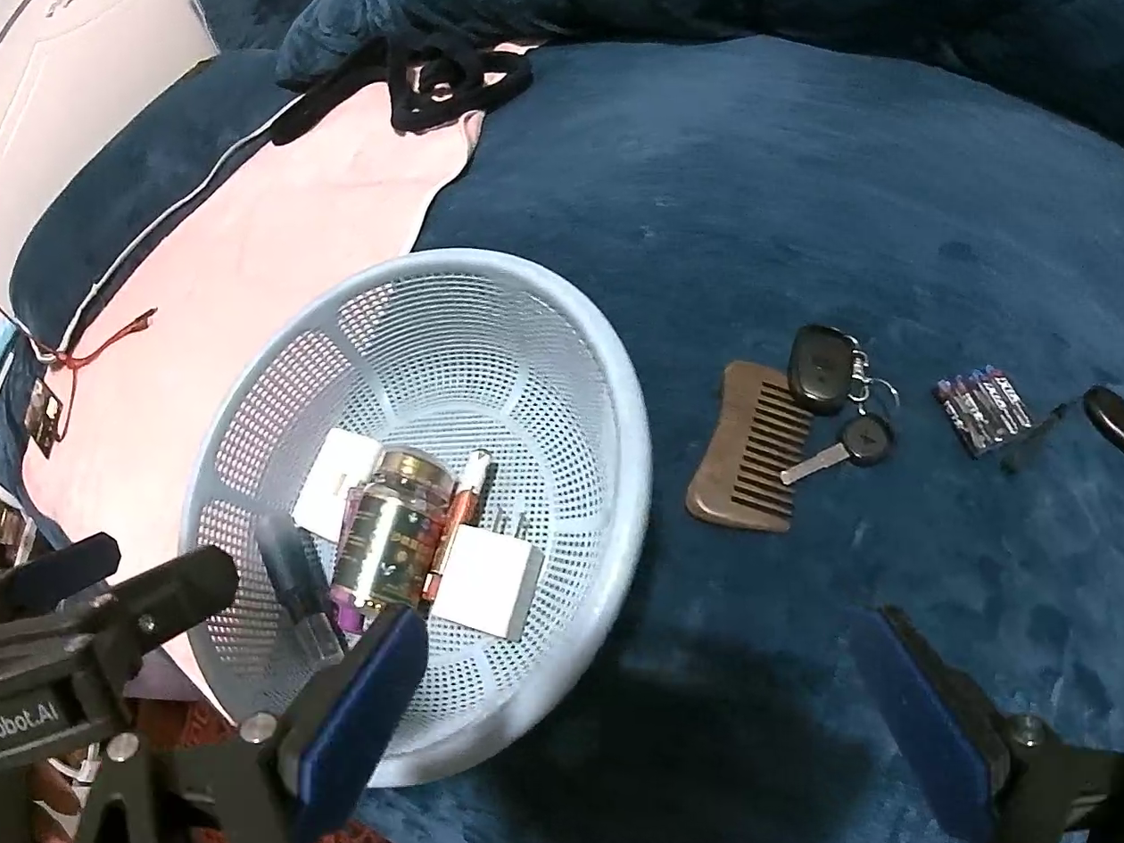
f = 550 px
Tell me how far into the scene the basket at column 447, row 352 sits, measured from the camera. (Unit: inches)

Close to 12 inches.

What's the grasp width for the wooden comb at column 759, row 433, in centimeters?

About 5 centimeters across.

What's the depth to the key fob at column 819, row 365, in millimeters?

Close to 281 millimeters.

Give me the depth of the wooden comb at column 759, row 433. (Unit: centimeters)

That's 27 centimeters.

